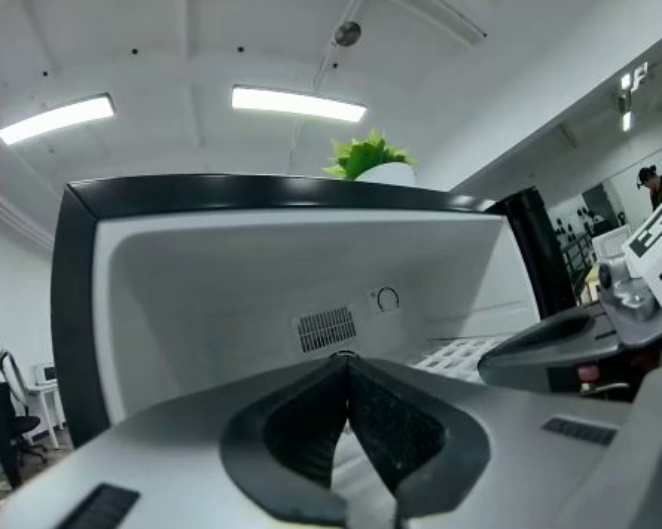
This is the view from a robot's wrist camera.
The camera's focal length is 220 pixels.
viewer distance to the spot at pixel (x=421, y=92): 245.7 cm
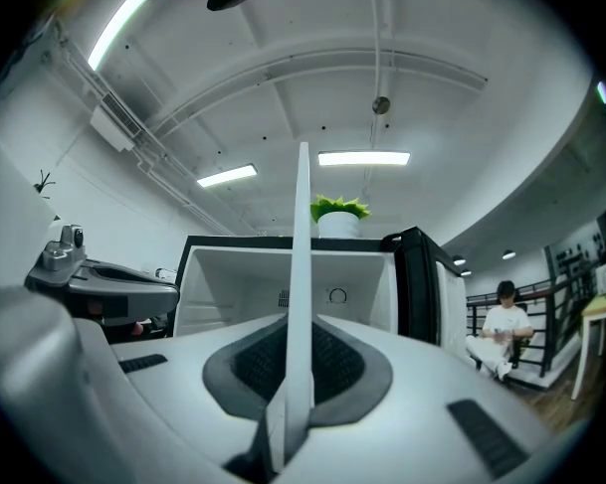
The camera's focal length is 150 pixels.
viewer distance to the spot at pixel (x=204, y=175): 315.0 cm
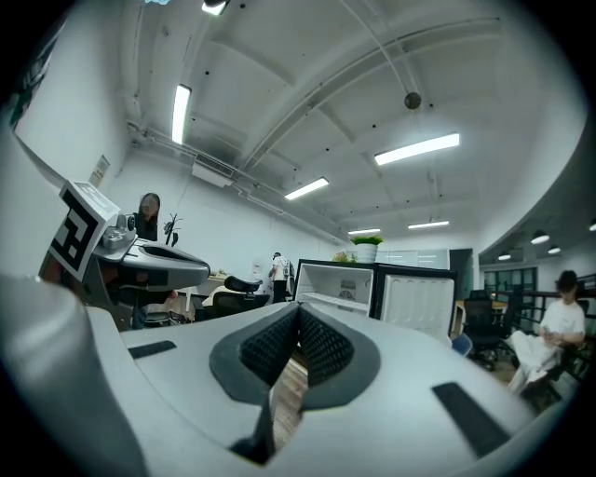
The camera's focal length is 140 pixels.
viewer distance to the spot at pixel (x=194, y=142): 246.5 cm
